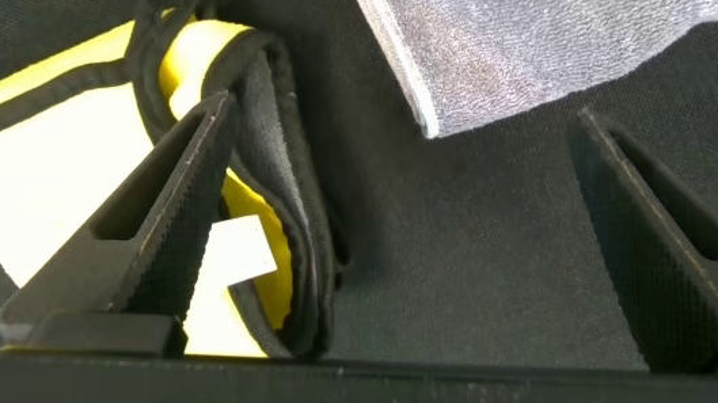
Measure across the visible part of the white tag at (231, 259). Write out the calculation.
Real size ≈ 2.3 cm
Edge pixels: (220, 223), (239, 281)
Apparent size = √((239 - 220)² + (281 - 223)²) = 61 px
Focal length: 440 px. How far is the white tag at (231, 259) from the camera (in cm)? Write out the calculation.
Depth = focal length · real size / apparent size = 440 · 2.3 / 61 = 16.6 cm
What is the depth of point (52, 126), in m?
0.173
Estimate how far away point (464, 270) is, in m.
0.226
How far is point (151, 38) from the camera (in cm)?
16.8
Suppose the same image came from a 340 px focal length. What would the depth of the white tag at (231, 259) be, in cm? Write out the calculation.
Depth = focal length · real size / apparent size = 340 · 2.3 / 61 = 12.8 cm
